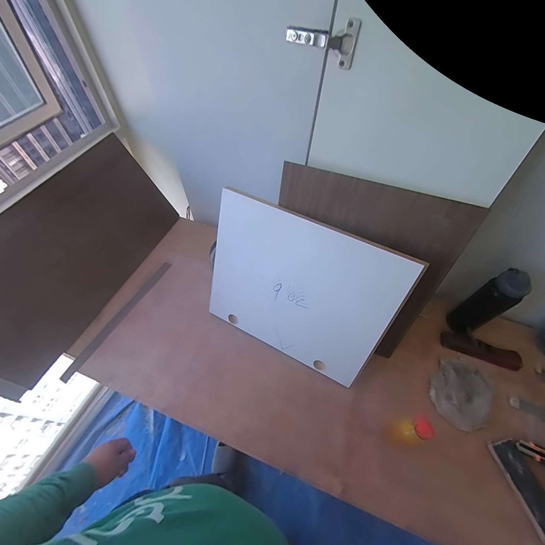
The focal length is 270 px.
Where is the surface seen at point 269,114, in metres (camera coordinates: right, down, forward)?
(-0.011, -0.608, 1.051)

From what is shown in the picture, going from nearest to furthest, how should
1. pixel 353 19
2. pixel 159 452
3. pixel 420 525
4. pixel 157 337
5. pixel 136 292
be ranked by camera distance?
1. pixel 353 19
2. pixel 420 525
3. pixel 157 337
4. pixel 136 292
5. pixel 159 452

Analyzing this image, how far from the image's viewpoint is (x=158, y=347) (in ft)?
2.616

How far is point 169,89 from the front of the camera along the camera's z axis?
2.874ft

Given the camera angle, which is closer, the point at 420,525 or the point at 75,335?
the point at 420,525

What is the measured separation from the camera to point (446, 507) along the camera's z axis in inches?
24.49

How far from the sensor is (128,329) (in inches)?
32.69

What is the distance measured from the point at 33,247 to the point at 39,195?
144 mm

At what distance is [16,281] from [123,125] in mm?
579

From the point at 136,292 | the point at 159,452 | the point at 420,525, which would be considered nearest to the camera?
the point at 420,525

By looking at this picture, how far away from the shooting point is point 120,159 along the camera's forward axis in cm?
88.7

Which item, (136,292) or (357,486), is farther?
(136,292)

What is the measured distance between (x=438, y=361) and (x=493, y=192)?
503 millimetres

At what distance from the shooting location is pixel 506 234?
74.6 cm

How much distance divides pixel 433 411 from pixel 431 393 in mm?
48

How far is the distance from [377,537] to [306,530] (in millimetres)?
267

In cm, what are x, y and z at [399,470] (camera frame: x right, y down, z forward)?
(29.4, 45.8, 63.2)

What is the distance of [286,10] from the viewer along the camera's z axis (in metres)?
0.852

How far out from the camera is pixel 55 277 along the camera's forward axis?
0.790 meters

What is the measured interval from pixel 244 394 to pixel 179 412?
171mm

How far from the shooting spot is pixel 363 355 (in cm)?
68.5

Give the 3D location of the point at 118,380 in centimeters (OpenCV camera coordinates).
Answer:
(-42.2, 29.6, 74.9)

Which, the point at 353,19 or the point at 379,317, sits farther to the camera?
the point at 379,317
